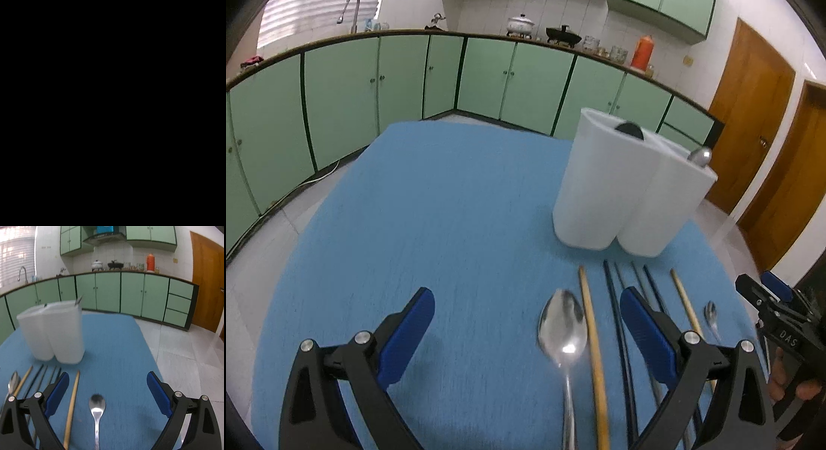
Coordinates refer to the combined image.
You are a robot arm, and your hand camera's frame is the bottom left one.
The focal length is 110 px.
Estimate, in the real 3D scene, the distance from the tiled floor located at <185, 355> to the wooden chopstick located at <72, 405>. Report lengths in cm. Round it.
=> 123 cm
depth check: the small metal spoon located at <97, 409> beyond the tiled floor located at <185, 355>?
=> Nope
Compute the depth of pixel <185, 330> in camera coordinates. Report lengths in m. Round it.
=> 1.43 m
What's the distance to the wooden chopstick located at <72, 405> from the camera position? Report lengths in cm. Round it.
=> 14 cm
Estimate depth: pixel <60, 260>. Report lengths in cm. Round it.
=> 174 cm
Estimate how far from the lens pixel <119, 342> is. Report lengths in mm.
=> 286 mm
